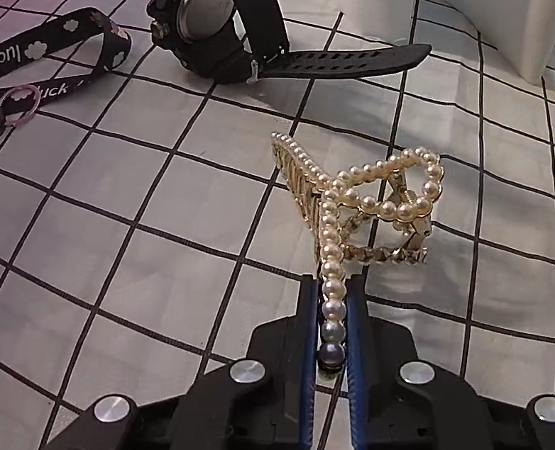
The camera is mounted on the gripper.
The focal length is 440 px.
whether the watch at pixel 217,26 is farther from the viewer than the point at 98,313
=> Yes
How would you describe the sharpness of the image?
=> The image is somewhat soft and grainy, although the main objects remain recognisable.
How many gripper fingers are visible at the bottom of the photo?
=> Two fingers
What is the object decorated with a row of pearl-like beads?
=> It is a hair claw clip.
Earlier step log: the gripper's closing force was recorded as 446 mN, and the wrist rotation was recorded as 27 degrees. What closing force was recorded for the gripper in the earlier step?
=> 446 mN
